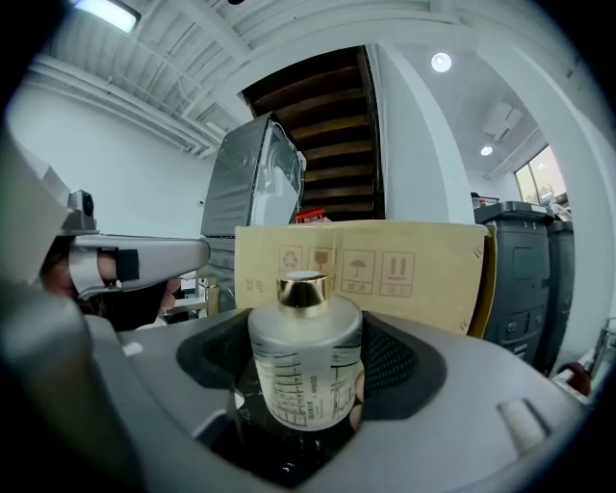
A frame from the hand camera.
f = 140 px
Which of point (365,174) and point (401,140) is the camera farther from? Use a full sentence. Comparing how far point (365,174) and point (401,140) are from the camera, the farther is point (365,174).
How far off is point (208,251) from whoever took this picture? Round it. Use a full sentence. Point (208,251) sits 11 cm from the camera.
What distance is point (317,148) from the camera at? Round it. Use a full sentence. The distance from the camera to point (317,148) is 150 cm.
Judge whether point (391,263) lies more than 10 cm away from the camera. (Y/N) Y
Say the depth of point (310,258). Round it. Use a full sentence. The distance from the camera to point (310,258) is 24 cm.
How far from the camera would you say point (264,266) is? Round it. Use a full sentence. The z-distance from the camera to point (264,266) is 28 cm.
